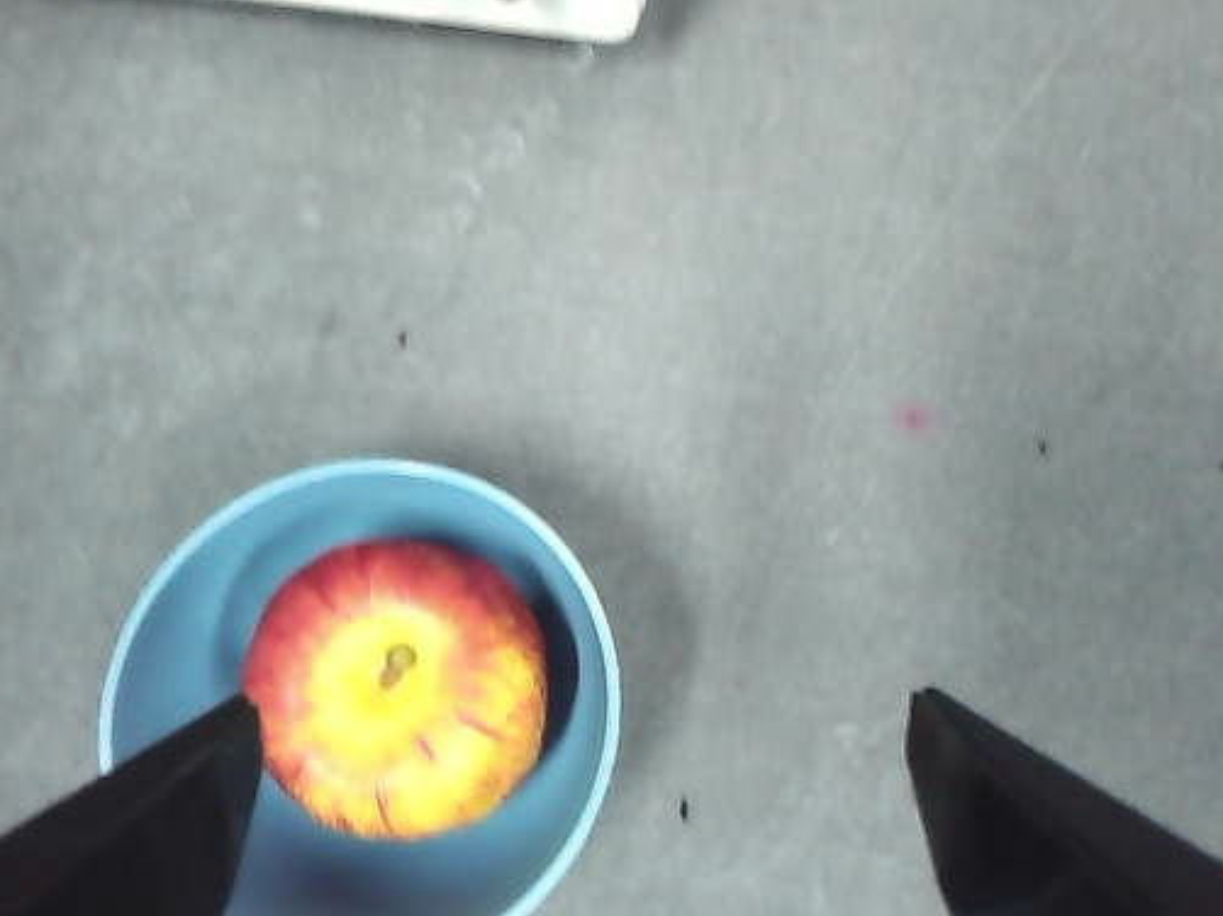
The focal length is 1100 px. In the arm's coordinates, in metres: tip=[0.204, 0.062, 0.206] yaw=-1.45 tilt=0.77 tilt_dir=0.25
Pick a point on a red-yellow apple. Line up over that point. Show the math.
Red-yellow apple: pixel (395, 688)
Spot straight below the gripper: (661, 844)
Gap right in the image ≈ -0.056 m
Gap up in the image ≈ 0.028 m
Image right, in the arm's axes = (cos(yaw), sin(yaw)) = (cos(-1.45), sin(-1.45)) = (0.121, -0.993)
Image up, in the arm's axes = (-sin(yaw), cos(yaw)) = (0.993, 0.121)
Move = gap right · image right + gap up · image up = -0.056 · (0.121, -0.993) + 0.028 · (0.993, 0.121) = (0.021, 0.059) m
Target = tip + move = (0.204, 0.062) + (0.021, 0.059) = (0.225, 0.121) m
Distance to move = √(0.021² + 0.059²) = 0.063 m
Lined up to begin with (within 0.02 m)? 0.063 ≥ 0.02, so no
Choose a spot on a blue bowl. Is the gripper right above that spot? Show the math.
Blue bowl: pixel (176, 641)
Spot straight below the gripper: (661, 844)
Gap right in the image ≈ -0.116 m
Gap up in the image ≈ 0.043 m
Image right, in the arm's axes = (cos(yaw), sin(yaw)) = (cos(-1.45), sin(-1.45)) = (0.121, -0.993)
Image up, in the arm's axes = (-sin(yaw), cos(yaw)) = (0.993, 0.121)
Move = gap right · image right + gap up · image up = -0.116 · (0.121, -0.993) + 0.043 · (0.993, 0.121) = (0.029, 0.120) m
Target = tip + move = (0.204, 0.062) + (0.029, 0.120) = (0.233, 0.182) m
Distance to move = √(0.029² + 0.120²) = 0.123 m
Lined up (within 0.02 m)? 0.123 ≥ 0.02, so no
